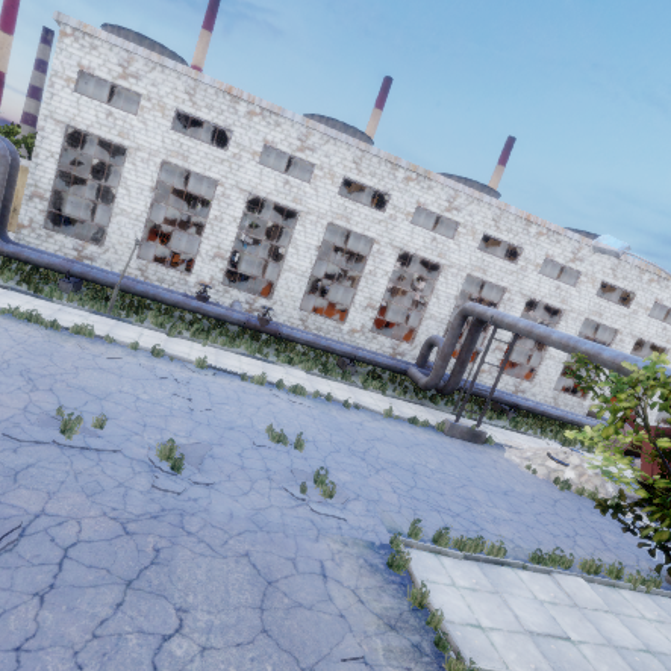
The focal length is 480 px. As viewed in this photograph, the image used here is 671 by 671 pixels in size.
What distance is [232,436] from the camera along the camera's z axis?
12.5m

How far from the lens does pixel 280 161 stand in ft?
132

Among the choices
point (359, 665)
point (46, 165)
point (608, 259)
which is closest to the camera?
point (359, 665)

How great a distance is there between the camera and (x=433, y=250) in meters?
28.5

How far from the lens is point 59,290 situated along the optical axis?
62.2ft

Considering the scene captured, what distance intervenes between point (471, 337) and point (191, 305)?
1282 centimetres

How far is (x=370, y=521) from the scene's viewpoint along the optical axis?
423 inches

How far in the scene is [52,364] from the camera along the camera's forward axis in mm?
12990

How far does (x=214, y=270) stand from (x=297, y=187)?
6.30 metres

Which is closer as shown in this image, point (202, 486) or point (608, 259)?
point (202, 486)

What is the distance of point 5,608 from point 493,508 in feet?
39.5

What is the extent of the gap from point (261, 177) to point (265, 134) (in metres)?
2.16

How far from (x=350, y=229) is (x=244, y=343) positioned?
9.25 meters

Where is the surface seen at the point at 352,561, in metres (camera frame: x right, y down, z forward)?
(0.31, 4.27, 9.05)

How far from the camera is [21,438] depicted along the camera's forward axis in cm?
901

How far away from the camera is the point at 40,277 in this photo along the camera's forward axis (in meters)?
21.1

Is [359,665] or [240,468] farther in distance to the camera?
[240,468]

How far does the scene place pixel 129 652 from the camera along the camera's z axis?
223 inches

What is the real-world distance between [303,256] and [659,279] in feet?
77.4

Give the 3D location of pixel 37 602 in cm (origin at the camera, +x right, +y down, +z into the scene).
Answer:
(-373, 334, 588)

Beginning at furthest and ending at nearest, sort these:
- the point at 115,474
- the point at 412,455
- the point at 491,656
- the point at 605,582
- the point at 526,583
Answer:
the point at 412,455
the point at 605,582
the point at 526,583
the point at 115,474
the point at 491,656

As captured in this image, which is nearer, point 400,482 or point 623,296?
point 400,482

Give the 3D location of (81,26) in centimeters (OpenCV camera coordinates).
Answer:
(-1155, -1399, 2211)
